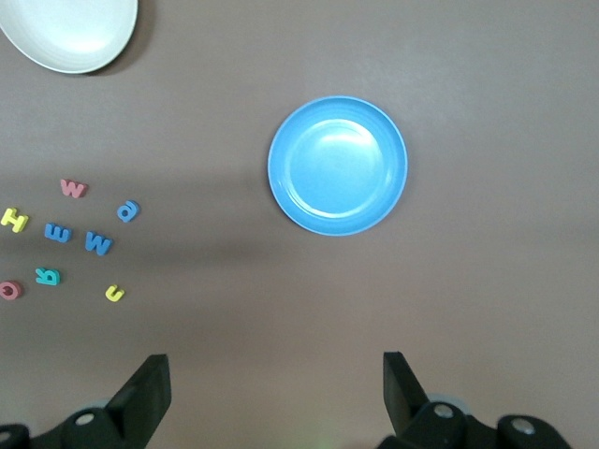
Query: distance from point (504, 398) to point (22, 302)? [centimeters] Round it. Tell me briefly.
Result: Measured point to point, point (504, 398) and point (22, 302) are 85 cm apart.
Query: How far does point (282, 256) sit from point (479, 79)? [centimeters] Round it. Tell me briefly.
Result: Measured point to point, point (479, 79) and point (282, 256) are 38 cm apart.
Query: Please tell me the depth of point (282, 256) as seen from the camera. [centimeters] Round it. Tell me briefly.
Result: Along the camera's viewing axis, point (282, 256) is 57 cm out.
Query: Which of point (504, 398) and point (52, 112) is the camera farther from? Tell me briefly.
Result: Comparing point (52, 112) and point (504, 398), the more distant object is point (504, 398).
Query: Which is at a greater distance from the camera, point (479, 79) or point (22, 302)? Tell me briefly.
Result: Of point (479, 79) and point (22, 302), the camera is farther from point (22, 302).
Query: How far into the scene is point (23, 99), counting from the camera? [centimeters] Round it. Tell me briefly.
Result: The range from the camera to point (23, 99) is 53 cm.
